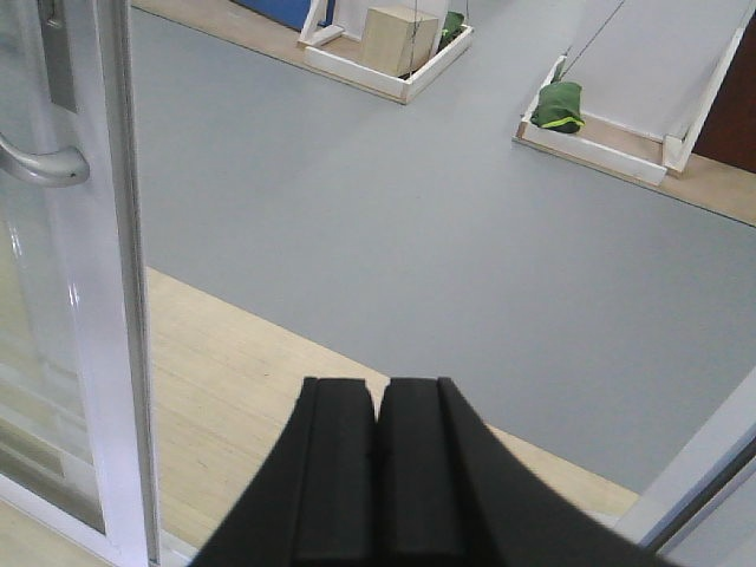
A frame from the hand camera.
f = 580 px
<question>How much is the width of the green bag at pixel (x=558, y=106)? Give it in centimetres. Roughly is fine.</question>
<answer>Best guess: 18 cm.</answer>
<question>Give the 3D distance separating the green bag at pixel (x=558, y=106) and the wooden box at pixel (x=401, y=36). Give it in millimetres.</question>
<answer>Roughly 740 mm.</answer>
